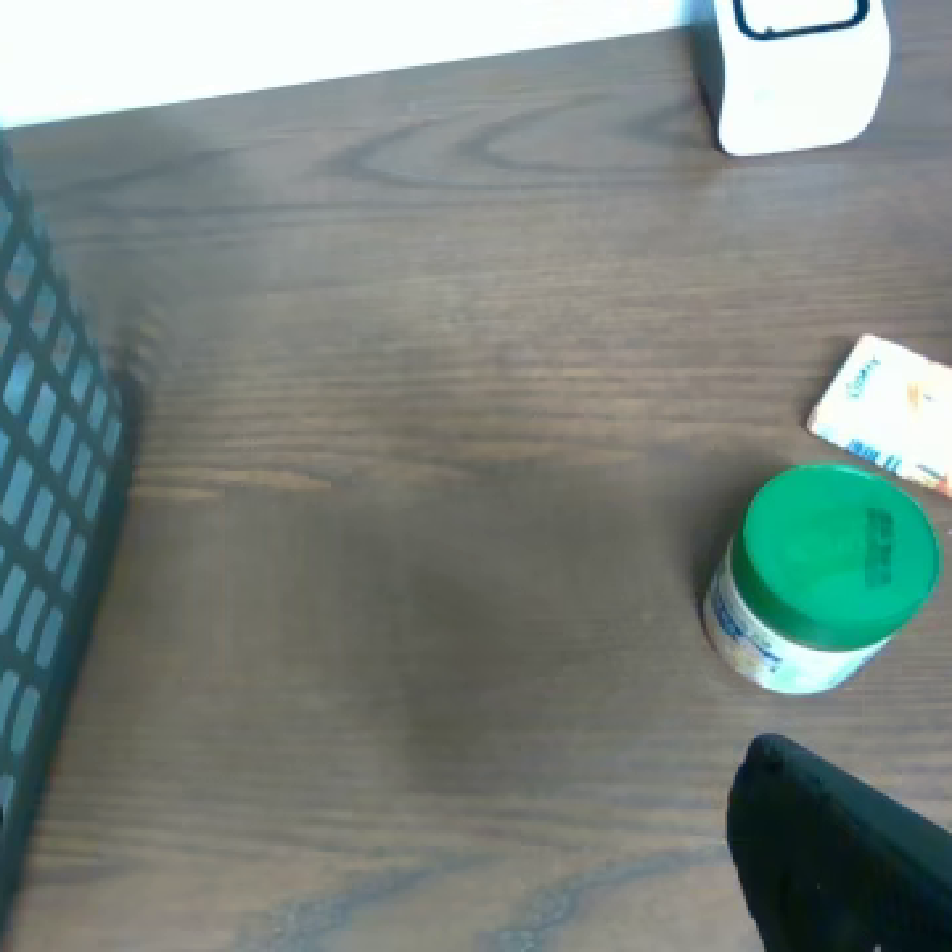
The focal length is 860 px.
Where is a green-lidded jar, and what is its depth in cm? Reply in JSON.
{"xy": [823, 580], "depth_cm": 30.3}
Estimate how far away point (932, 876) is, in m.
0.064
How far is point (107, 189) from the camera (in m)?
0.604
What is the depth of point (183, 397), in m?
0.497
